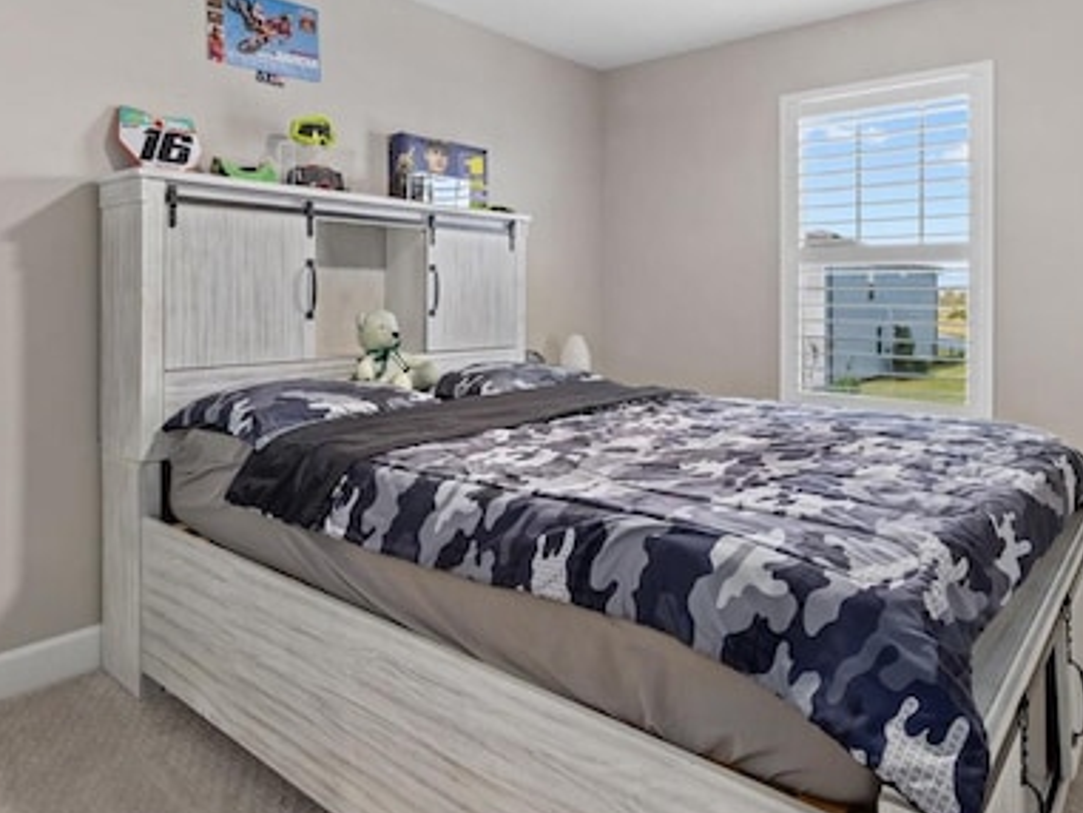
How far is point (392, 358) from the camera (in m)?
2.850
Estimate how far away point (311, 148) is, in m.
2.861
